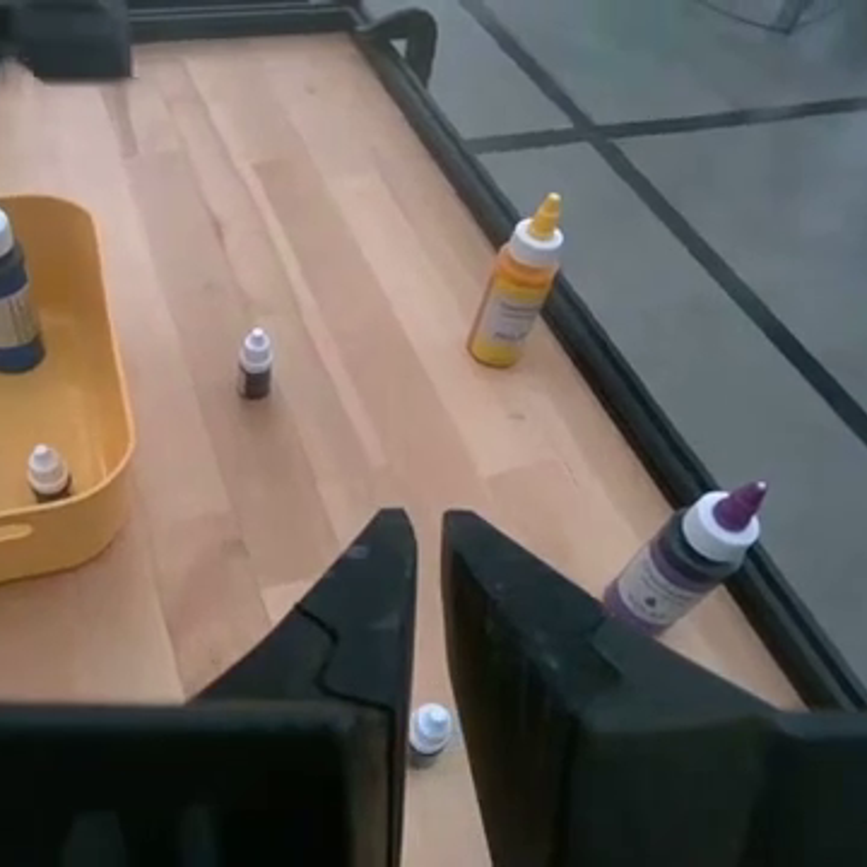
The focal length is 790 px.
Centering the tool tip on the yellow bottle at column 526, row 263 calls for a sideways translation of 9.5 cm right.
The gripper's remaining advance to be level with the yellow bottle at column 526, row 263 is 35.1 cm.
